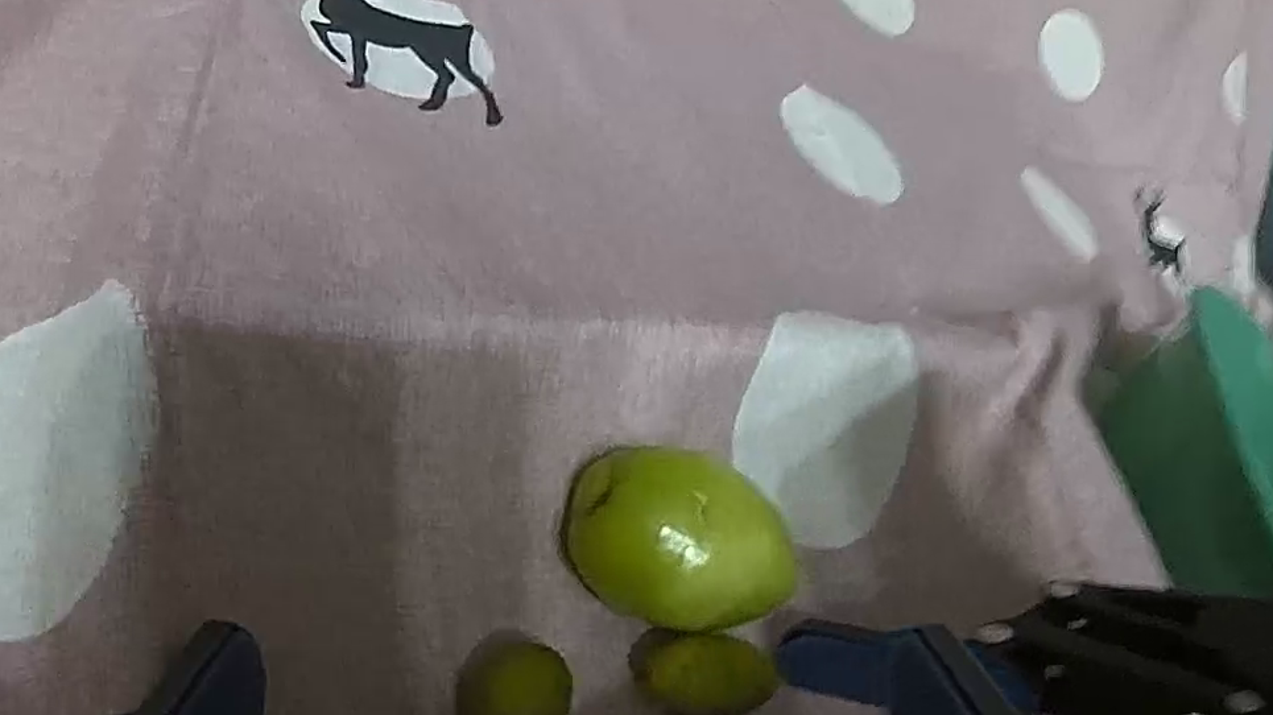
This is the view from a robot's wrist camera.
For the larger light green fruit at pixel 666,532, the width is 3.5 centimeters.
The depth of the larger light green fruit at pixel 666,532 is 15.1 centimeters.
The pink spotted cloth at pixel 0,311 and the larger light green fruit at pixel 666,532 are 14.7 centimeters apart.
